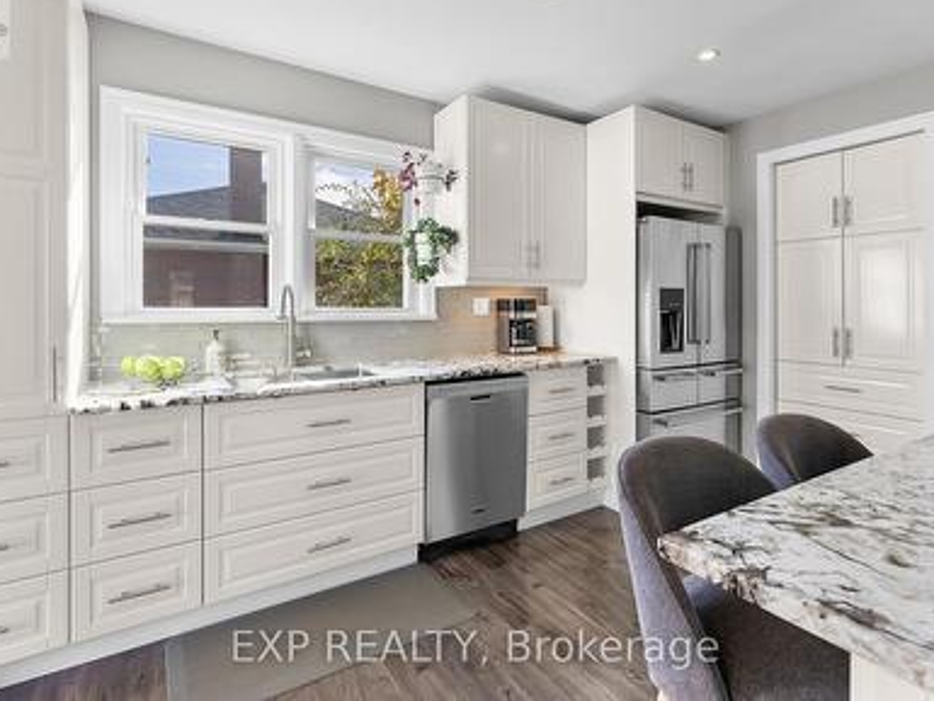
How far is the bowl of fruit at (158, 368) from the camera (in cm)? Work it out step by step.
Edges: (120, 368), (187, 372)
Actual size ≈ 27.5 cm
Size in pixels = sqrt((187 - 120)^2 + (372 - 368)^2) = 67 px
Focal length ≈ 530 px
Depth = focal length * actual size / size in pixels = 530 * 27.5 / 67 = 217.5 cm
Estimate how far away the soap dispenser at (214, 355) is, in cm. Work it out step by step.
Edges: (215, 328), (215, 377)
Actual size ≈ 23.2 cm
Size in pixels = 377 - 328 = 49 px
Depth = focal length * actual size / size in pixels = 530 * 23.2 / 49 = 250.9 cm
